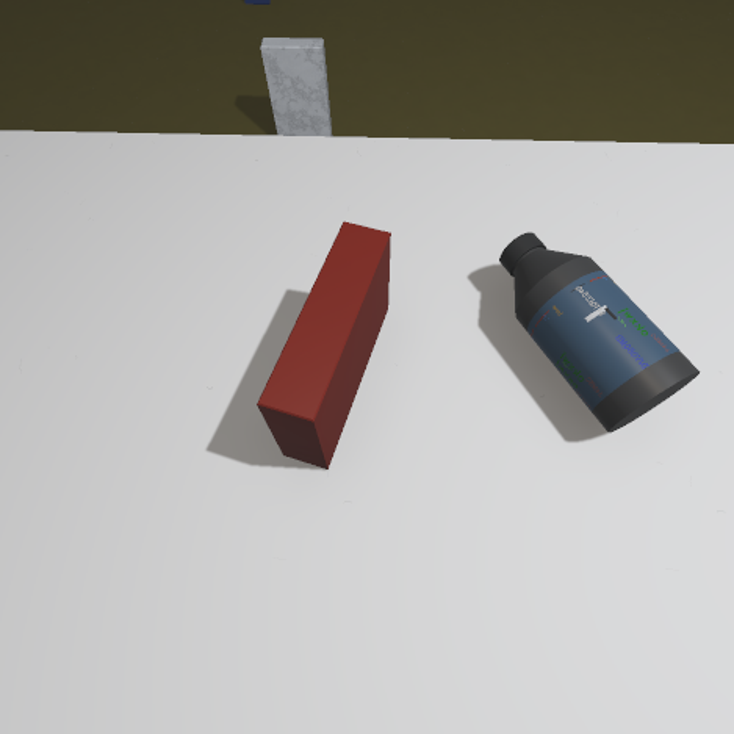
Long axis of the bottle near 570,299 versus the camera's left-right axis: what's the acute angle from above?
62 degrees
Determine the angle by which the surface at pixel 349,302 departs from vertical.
89 degrees
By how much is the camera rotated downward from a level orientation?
62 degrees
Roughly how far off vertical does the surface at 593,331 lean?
57 degrees
